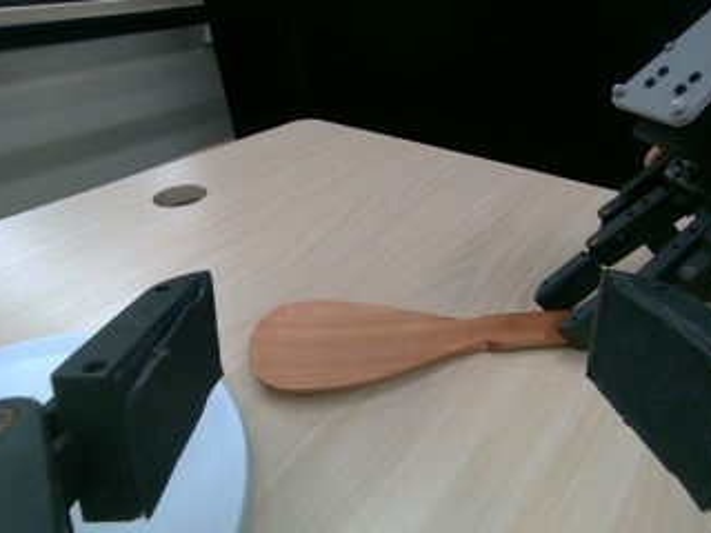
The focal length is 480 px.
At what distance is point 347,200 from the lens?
0.43 m

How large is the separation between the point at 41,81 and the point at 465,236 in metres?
1.36

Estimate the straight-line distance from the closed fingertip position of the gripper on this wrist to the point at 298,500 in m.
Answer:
0.13

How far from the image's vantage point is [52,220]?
16.35 inches

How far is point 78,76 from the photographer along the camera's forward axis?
1.34m

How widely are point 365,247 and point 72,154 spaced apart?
4.417 feet

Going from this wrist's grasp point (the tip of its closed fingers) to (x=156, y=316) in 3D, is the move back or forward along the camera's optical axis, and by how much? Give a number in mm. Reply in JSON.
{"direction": "back", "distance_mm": 36}

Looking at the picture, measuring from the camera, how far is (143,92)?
4.937 ft

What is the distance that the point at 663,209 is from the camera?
0.26 metres

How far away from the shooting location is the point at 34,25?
885 mm

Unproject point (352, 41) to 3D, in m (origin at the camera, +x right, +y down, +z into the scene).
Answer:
(-0.009, -0.632, 1.347)

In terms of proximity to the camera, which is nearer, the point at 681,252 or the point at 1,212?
the point at 681,252

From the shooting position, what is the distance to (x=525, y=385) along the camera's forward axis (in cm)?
24.6

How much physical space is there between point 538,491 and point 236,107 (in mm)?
1311

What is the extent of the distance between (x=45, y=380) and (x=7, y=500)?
23.2cm

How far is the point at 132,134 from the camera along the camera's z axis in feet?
4.97

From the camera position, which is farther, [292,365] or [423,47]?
[423,47]

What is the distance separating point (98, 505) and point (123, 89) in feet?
5.37

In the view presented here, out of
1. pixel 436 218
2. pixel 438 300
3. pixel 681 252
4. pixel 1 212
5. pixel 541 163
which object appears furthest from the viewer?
pixel 1 212

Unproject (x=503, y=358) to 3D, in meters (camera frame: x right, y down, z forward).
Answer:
(0.081, 0.050, 0.263)

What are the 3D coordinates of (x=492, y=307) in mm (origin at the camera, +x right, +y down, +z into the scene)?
(85, 26, 299)

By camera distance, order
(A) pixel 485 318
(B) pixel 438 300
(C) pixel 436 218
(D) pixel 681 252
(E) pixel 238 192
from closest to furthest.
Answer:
(D) pixel 681 252, (A) pixel 485 318, (B) pixel 438 300, (C) pixel 436 218, (E) pixel 238 192

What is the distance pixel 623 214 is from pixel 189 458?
25.7cm

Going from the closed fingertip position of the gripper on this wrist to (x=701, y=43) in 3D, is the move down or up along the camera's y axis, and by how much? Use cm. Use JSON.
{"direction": "up", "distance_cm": 10.5}

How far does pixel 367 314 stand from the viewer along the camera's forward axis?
0.931 ft

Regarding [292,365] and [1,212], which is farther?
[1,212]

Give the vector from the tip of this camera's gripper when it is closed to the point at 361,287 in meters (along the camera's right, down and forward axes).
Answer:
(-0.007, 0.006, 0.208)
